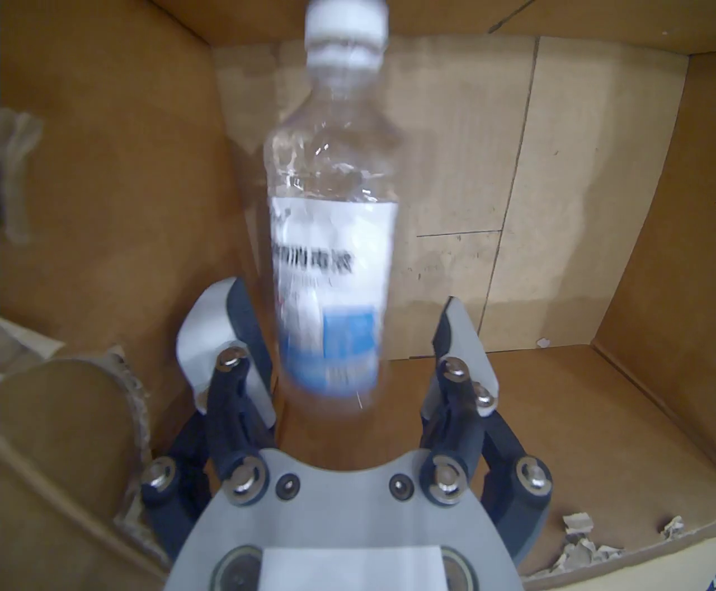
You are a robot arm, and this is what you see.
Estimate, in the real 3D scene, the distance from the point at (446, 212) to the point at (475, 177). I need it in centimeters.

Around 2.7 centimeters.

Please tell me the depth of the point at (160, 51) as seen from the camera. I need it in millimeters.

Around 88 millimeters.

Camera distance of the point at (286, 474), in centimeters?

Around 6.1 centimeters.

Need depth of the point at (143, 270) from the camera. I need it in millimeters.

Around 82 millimeters.

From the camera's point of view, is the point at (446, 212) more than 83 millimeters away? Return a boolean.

True

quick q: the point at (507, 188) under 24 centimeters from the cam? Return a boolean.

True

